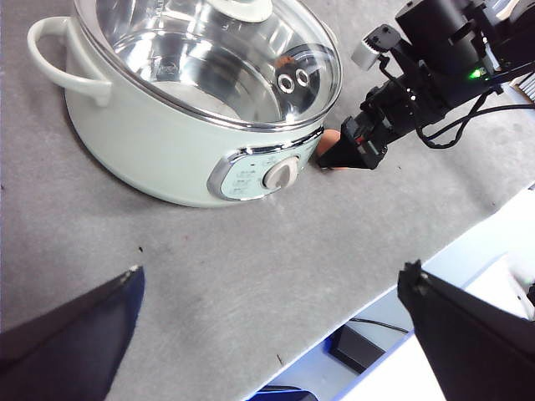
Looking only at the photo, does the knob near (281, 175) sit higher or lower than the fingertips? higher
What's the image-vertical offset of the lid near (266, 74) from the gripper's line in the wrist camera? up by 55 mm
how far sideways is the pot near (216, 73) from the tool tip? left by 68 mm
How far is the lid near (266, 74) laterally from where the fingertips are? left by 9 mm
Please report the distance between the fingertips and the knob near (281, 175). about 213 mm
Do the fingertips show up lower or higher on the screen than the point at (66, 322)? higher
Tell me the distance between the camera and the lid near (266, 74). about 436 mm
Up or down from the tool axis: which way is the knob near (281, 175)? down
